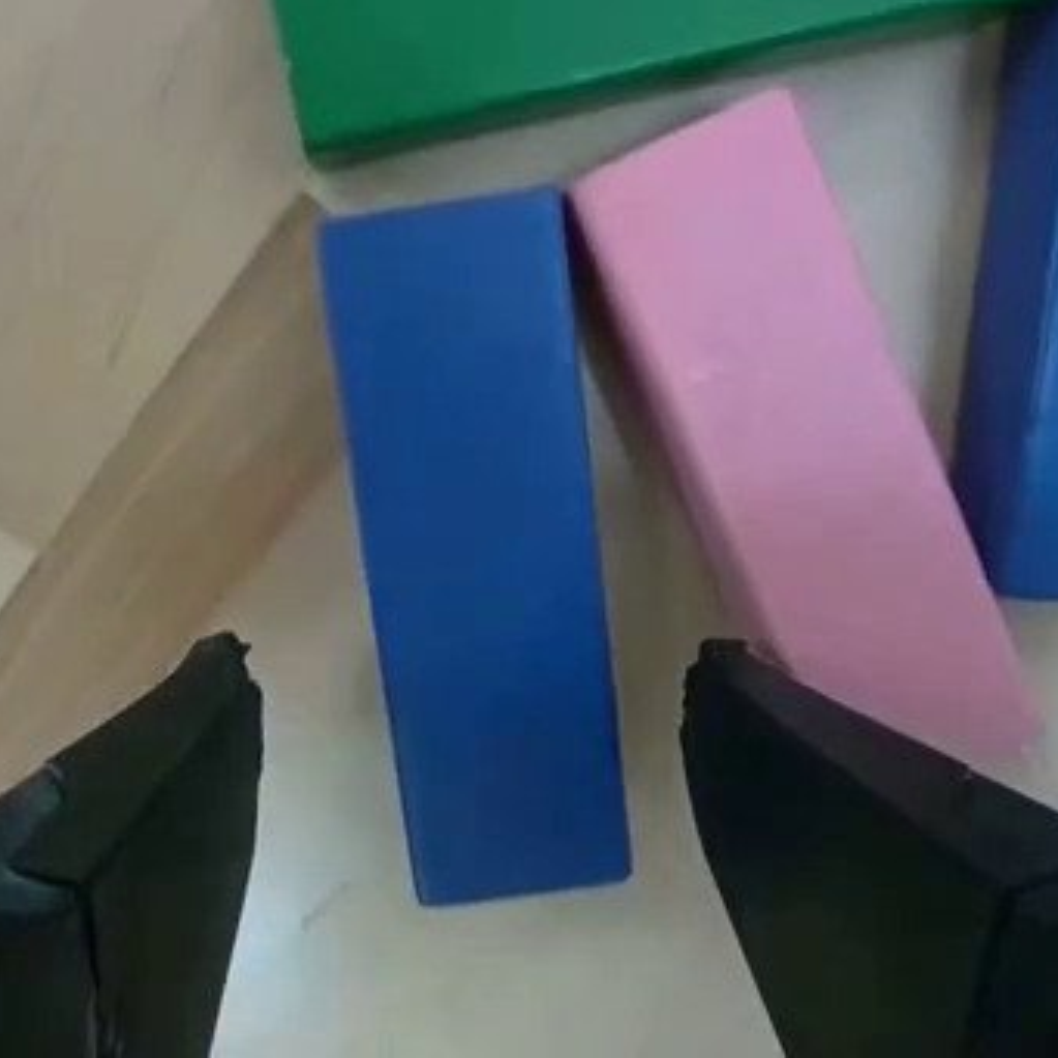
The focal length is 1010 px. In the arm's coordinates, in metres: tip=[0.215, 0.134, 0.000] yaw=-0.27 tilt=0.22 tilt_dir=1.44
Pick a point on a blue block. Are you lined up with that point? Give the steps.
Blue block: at (466, 532)
Going straight down, the gripper lands at: (477, 684)
Gap right in the picture ≈ -0.001 m
Gap up in the picture ≈ 0.018 m
Picture right, in the arm's axes = (cos(yaw), sin(yaw)) = (cos(-0.27), sin(-0.27)) = (0.964, -0.267)
Picture up, in the arm's axes = (-sin(yaw), cos(yaw)) = (0.267, 0.964)
Move = gap right × picture right + gap up × picture up = -0.001 × (0.964, -0.267) + 0.018 × (0.267, 0.964) = (0.004, 0.018) m
Goal = tip + move = (0.215, 0.134) + (0.004, 0.018) = (0.219, 0.152) m
Distance to move = √(0.004² + 0.018²) = 0.018 m
Lined up (within 0.02 m)? 0.018 < 0.02, so yes
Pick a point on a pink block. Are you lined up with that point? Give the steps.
Pink block: at (795, 407)
Going straight down, the gripper lands at: (477, 684)
Gap right in the picture ≈ 0.031 m
Gap up in the picture ≈ 0.030 m
Picture right, in the arm's axes = (cos(yaw), sin(yaw)) = (cos(-0.27), sin(-0.27)) = (0.964, -0.267)
Picture up, in the arm's axes = (-sin(yaw), cos(yaw)) = (0.267, 0.964)
Move = gap right × picture right + gap up × picture up = 0.031 × (0.964, -0.267) + 0.030 × (0.267, 0.964) = (0.038, 0.021) m
Goal = tip + move = (0.215, 0.134) + (0.038, 0.021) = (0.253, 0.155) m
Distance to move = √(0.038² + 0.021²) = 0.043 m
Lined up (within 0.02 m)? 0.043 ≥ 0.02, so no
